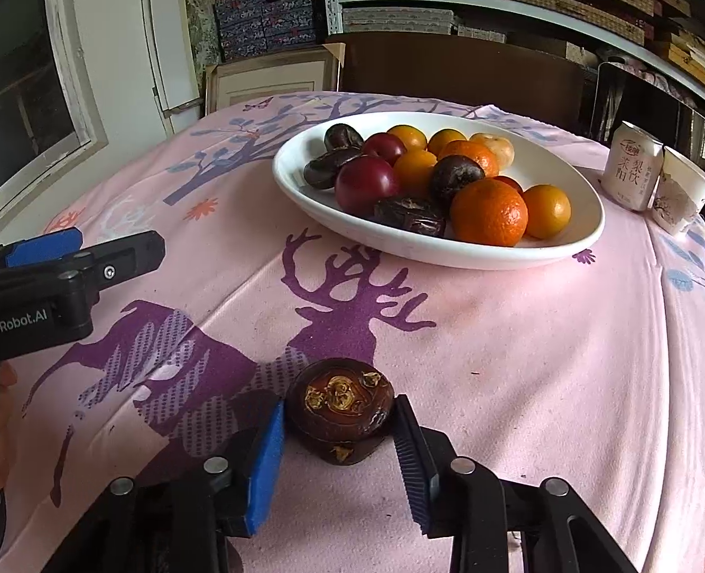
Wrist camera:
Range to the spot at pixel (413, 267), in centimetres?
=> About 18.7 cm.
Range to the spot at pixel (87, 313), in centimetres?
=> About 7.3 cm.
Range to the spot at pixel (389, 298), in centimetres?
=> About 17.0 cm.
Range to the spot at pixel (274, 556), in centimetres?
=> About 8.3 cm.
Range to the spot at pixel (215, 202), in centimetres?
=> About 25.8 cm.
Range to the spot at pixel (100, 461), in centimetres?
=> About 10.4 cm.
